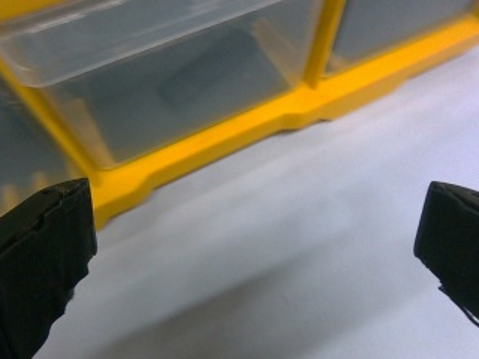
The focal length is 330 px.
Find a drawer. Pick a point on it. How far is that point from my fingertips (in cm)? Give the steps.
Where the fingertips would meet: pixel (252, 201), depth ≈ 11.4 cm
Drawer: pixel (145, 69), depth ≈ 11.3 cm
Ahead = object depth - fingertip depth = 11.3 - 11.4 = -0.1 cm
Right of the fingertips ≈ -3.7 cm
Down from the fingertips ≈ -4.6 cm
Straight-line distance = √(ahead² + right² + down²) = √((-0.1)² + (-3.7)² + (-4.6)²) = 5.9 cm
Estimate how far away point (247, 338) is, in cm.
14.1
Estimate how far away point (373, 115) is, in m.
0.193
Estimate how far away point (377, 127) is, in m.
0.189
